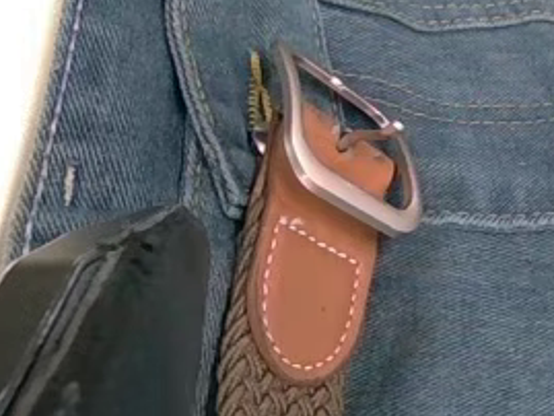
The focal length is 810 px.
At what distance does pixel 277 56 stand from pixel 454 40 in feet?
0.213

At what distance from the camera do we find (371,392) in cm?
16.5

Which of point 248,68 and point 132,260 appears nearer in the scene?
point 132,260

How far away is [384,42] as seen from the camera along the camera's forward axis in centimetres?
22.3

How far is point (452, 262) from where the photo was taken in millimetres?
189

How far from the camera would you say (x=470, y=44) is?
0.755 feet

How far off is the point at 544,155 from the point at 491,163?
0.058 ft

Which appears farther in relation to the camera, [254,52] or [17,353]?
[254,52]

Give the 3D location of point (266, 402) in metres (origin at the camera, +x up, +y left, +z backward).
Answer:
(-0.034, 0.002, -0.146)

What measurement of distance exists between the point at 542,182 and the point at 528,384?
0.058 metres

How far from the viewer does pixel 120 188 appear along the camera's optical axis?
168 millimetres

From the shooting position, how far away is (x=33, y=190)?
162 mm

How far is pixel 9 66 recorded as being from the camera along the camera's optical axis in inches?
7.93

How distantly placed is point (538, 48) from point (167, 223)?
0.577 feet

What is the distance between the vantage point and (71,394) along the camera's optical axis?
0.067 meters

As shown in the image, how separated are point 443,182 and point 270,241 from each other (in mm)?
62

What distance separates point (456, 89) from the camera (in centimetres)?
21.9

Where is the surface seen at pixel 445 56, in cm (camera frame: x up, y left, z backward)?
(4.3, -4.7, -22.5)

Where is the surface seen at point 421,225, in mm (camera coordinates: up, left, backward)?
(-4, -34, -193)

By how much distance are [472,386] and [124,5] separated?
112mm
